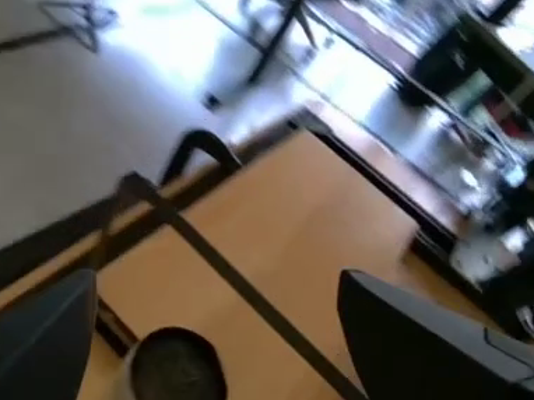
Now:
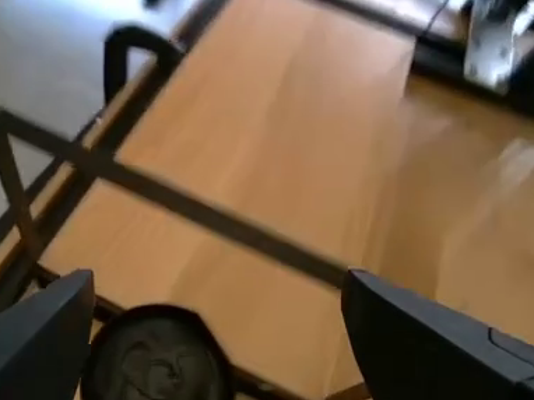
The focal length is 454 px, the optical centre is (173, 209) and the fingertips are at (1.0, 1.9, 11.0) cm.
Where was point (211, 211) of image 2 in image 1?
[242, 280]
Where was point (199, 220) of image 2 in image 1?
[230, 282]
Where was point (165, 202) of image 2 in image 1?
[211, 261]
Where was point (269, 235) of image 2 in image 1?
[276, 312]
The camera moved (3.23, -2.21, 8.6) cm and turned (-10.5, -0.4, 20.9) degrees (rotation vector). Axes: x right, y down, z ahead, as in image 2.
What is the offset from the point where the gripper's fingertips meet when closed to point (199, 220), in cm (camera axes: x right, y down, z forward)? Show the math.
In image 1: (230, 282)
Lens distortion: small
With the camera's turn undone = (230, 282) rotated by (10.5, 0.4, -20.9) degrees = (240, 175)
Disparity in y = 175 - 220 = -45 px
Pixels from centre = 175 - 209 = -34 px
Depth = (focal length * move down - pixels from centre * move ahead) / disparity = (454 * (-2.21) - (-34) * 8.6) / (-45) = (-1003.34 - (-292.4)) / (-45) = -710.94 / (-45) = 15.8 cm
Right of the camera = (x - centre x) * depth / focal length = (199 - 173) * 15.8 / 454 = 0.9 cm
Down from the camera = (y - centre y) * depth / focal length = (220 - 209) * 15.8 / 454 = 0.4 cm
From the fingertips = (right, down, depth) - fingertips = (0.9, 0.4, 15.8) - (1.0, 1.9, 11.0) = (-0.1, -1.5, 4.8) cm
Between the fingers? no
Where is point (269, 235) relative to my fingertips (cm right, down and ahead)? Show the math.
In image 1: (276, 312)
Lens distortion: small
With the camera's turn undone = (276, 312) rotated by (10.5, 0.4, -20.9) degrees = (292, 186)
Disparity in y = 186 - 235 = -49 px
Pixels from centre = 186 - 209 = -23 px
Depth = (focal length * move down - pixels from centre * move ahead) / disparity = (454 * (-2.21) - (-23) * 8.6) / (-49) = (-1003.34 - (-197.8)) / (-49) = -805.54 / (-49) = 16.4 cm
Right of the camera = (x - centre x) * depth / focal length = (269 - 173) * 16.4 / 454 = 3.5 cm
Down from the camera = (y - centre y) * depth / focal length = (235 - 209) * 16.4 / 454 = 0.9 cm
From the fingertips = (right, down, depth) - fingertips = (3.5, 0.9, 16.4) - (1.0, 1.9, 11.0) = (2.5, -1.0, 5.4) cm
Between the fingers? no
